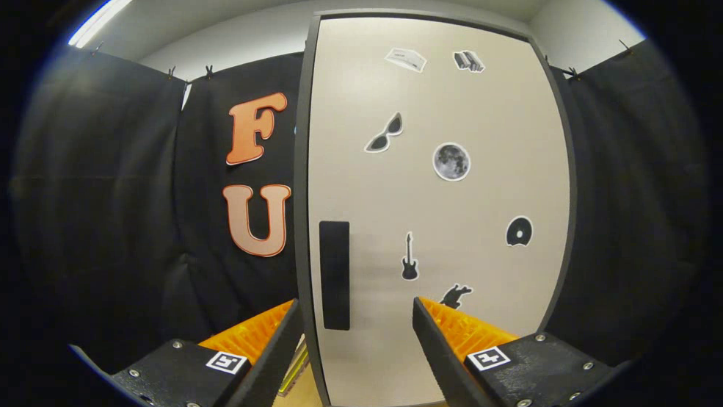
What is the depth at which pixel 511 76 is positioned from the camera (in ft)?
0.768

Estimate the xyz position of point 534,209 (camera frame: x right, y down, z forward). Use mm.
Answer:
(213, 9, 240)

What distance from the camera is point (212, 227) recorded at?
2.878 feet

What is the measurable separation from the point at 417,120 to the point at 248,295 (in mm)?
971

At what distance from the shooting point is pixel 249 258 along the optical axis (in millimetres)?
851

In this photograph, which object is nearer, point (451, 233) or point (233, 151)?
point (451, 233)

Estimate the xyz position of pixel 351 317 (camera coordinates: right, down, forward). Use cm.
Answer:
(-1.2, 16.1, 26.6)

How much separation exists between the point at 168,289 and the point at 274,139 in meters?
0.892

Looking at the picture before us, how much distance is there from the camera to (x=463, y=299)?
0.253 m

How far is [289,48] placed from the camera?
34.99 inches

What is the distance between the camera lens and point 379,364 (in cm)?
27.4

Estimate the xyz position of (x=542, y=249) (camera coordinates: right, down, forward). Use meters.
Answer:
(0.234, 0.068, 0.242)

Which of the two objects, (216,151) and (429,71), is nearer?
(429,71)

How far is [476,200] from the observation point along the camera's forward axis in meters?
0.246

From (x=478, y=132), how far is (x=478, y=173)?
55 mm

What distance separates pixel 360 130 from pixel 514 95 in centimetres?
21.4

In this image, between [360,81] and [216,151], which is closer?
[360,81]

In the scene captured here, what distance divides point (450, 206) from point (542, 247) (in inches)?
5.98

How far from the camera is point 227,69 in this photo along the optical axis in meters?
0.907

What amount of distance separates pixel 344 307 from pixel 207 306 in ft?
3.236

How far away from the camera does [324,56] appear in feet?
0.830
